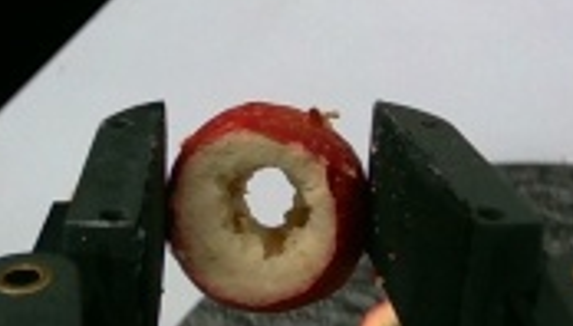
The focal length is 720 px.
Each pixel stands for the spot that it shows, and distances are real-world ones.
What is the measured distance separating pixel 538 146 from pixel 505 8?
0.085 metres

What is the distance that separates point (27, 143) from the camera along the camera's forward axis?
441mm

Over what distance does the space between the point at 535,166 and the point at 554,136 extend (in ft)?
0.131

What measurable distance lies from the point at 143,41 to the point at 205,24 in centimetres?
5.3

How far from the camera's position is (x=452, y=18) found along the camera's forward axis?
32.8cm

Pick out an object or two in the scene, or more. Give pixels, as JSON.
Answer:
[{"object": "cored red fruit ring", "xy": [268, 205]}]

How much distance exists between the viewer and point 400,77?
0.318 meters

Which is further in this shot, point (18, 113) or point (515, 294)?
point (18, 113)

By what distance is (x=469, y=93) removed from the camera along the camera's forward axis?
29.0 cm

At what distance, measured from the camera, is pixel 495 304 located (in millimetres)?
76

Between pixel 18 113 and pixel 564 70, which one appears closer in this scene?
pixel 564 70

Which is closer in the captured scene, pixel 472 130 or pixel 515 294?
pixel 515 294

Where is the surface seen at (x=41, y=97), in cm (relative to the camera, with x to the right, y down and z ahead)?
(-17.2, -4.6, 48.2)

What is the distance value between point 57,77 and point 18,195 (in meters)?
0.123

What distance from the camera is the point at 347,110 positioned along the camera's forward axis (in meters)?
0.318

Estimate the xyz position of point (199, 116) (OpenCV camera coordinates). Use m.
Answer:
(-0.046, -0.024, 0.369)

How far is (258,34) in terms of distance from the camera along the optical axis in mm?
401

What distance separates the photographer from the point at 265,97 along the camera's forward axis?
1.163ft
